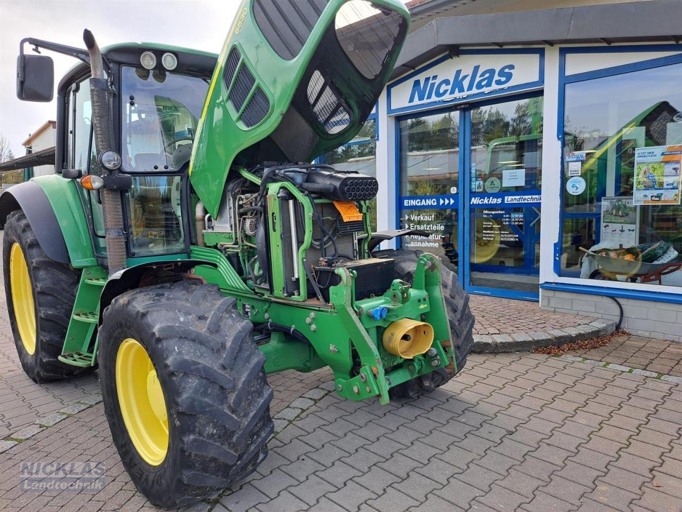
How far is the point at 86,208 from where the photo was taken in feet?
13.2

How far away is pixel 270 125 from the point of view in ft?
9.66

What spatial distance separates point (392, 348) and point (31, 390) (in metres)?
3.45

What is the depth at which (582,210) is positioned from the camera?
228 inches

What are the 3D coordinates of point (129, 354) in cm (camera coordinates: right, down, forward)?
(-121, 56, 280)

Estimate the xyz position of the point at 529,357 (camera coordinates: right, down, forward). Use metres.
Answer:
(1.88, 1.01, 4.88)

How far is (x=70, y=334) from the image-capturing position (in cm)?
388

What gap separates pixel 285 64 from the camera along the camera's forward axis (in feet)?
9.34

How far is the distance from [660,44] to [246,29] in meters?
4.35

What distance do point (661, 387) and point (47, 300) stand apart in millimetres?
5128

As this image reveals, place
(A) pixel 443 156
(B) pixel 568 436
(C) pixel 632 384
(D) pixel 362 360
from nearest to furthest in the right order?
(D) pixel 362 360, (B) pixel 568 436, (C) pixel 632 384, (A) pixel 443 156

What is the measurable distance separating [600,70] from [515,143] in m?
1.37

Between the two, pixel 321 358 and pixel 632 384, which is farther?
pixel 632 384

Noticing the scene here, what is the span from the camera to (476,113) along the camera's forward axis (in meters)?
6.77

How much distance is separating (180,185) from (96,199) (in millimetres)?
811

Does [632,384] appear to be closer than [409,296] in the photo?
No

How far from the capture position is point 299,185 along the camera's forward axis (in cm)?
306

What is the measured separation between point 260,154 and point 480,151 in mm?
4214

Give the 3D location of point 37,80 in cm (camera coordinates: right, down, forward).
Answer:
(-186, -108, 300)

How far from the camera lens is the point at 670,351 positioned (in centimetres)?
480

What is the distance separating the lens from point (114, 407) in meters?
2.85

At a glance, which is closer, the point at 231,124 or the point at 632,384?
the point at 231,124

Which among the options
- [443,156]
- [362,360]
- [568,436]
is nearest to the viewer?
[362,360]
